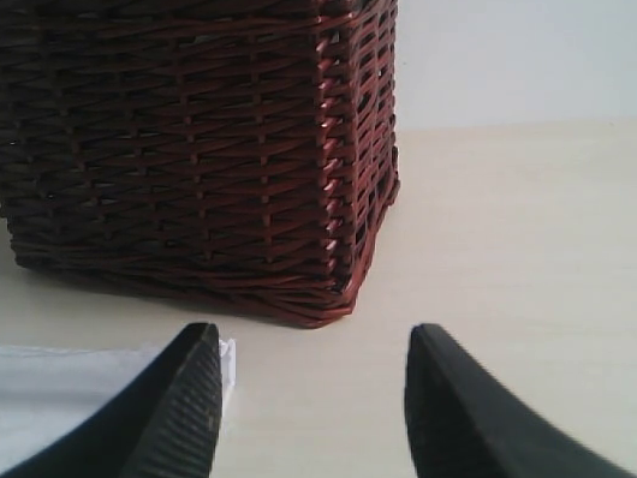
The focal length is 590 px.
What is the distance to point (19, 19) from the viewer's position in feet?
1.124

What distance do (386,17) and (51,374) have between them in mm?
316

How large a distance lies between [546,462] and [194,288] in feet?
1.234

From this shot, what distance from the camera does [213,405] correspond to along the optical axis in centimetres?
11.2

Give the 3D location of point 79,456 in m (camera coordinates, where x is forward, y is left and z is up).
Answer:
(0.073, 0.028, -0.026)

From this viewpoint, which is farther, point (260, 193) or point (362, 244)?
point (362, 244)

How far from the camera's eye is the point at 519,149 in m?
0.626

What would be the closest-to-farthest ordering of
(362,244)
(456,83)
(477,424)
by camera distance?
(477,424), (362,244), (456,83)

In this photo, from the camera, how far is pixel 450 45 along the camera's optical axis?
63.0cm

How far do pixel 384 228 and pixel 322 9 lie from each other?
0.807 ft

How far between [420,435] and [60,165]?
0.360 metres

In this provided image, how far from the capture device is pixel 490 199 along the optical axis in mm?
543

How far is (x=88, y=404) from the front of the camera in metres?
0.355

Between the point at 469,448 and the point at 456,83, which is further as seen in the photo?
the point at 456,83

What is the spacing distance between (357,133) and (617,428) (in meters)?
0.219

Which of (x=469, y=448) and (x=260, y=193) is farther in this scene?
(x=260, y=193)

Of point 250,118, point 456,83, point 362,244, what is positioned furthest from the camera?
point 456,83

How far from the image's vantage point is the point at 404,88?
2.161ft

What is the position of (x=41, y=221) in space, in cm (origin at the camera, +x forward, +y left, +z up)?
(44.2, 20.6, 1.3)

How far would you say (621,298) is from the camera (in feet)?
1.393

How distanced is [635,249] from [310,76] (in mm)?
310

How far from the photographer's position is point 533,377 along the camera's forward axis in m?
0.368

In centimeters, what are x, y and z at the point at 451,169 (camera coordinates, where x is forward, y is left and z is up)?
(59.5, -13.4, 7.0)
